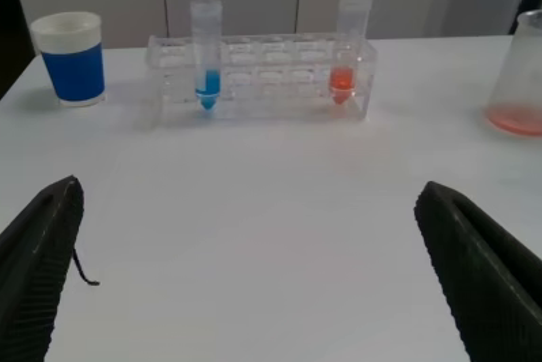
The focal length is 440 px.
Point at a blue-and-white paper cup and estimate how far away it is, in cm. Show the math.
Location: (67, 33)
Opposite edges: (64, 12), (70, 105)
Size in pixels = √((70 - 64)² + (105 - 12)²) = 93 px
True size ≈ 10.7 cm
Depth = focal length · true size / size in pixels = 440 · 10.7 / 93 = 50.6 cm
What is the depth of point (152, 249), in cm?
34.2
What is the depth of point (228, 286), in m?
0.312
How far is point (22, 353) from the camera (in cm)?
7.9
